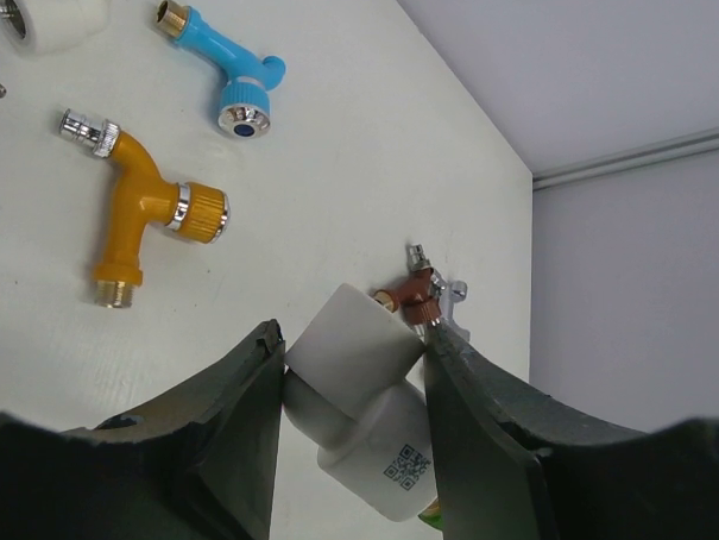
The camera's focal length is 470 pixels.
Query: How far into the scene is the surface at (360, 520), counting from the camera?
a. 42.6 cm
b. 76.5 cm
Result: a.
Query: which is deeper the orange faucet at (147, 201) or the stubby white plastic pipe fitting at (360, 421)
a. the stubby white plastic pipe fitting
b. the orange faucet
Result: b.
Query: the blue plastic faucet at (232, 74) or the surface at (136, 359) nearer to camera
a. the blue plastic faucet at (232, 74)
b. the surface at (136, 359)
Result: b.
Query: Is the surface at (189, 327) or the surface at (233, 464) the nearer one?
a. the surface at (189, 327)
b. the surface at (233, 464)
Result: b.
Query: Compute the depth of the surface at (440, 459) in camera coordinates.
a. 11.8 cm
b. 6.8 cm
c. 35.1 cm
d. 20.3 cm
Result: a.
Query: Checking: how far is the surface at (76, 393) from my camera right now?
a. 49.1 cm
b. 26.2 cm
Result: b.
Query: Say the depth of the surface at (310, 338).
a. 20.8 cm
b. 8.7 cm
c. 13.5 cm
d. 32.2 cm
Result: c.
